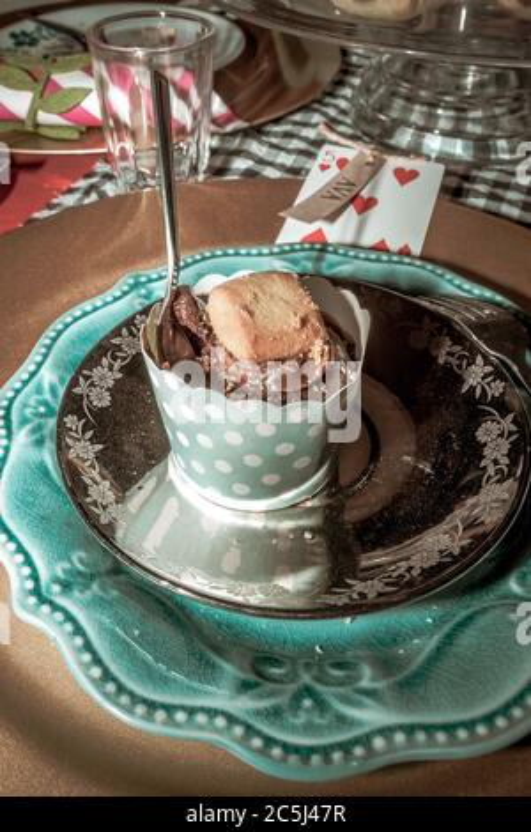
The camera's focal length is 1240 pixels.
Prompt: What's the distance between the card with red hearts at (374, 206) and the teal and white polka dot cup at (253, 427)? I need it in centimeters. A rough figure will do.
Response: It comes to 21 centimeters.

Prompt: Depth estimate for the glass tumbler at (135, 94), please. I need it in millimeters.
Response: The depth is 578 millimeters.

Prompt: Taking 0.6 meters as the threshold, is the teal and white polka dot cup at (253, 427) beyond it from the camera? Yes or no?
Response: No

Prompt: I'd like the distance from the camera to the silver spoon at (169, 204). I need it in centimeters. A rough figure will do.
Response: About 42 centimeters.

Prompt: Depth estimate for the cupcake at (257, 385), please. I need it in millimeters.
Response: About 387 millimeters.

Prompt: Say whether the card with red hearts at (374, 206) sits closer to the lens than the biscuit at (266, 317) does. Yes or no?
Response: No

